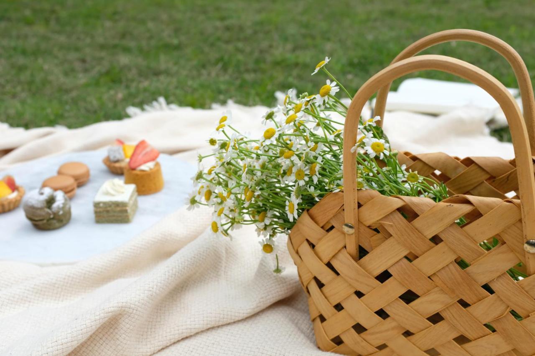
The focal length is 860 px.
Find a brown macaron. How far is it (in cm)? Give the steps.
Location: (62, 184)
Opposite edges: (44, 179), (75, 188)
Size in pixels = sqrt((75 - 44)^2 + (188 - 179)^2) = 32 px
Physical size: about 4.2 cm
Distance = focal length * physical size / size in pixels = 860 * 4.2 / 32 = 112.9 cm
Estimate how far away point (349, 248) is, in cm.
81.3
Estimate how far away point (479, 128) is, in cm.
138.3
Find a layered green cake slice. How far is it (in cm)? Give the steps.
Location: (115, 203)
Opposite edges: (95, 221), (135, 184)
Size in pixels = sqrt((135 - 95)^2 + (221 - 184)^2) = 54 px
Physical size: about 6.8 cm
Distance = focal length * physical size / size in pixels = 860 * 6.8 / 54 = 108.3 cm
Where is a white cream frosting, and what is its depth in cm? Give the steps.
Location: (116, 196)
Opposite edges: (95, 196), (135, 188)
Size in pixels = sqrt((135 - 95)^2 + (196 - 188)^2) = 41 px
Physical size: about 5.2 cm
Distance = focal length * physical size / size in pixels = 860 * 5.2 / 41 = 109.1 cm
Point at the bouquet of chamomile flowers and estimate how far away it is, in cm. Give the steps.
Location: (294, 166)
Opposite edges: (191, 194), (388, 145)
Size in pixels = sqrt((388 - 191)^2 + (194 - 145)^2) = 203 px
Physical size: about 20.0 cm
Distance = focal length * physical size / size in pixels = 860 * 20.0 / 203 = 84.7 cm
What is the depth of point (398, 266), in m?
0.794
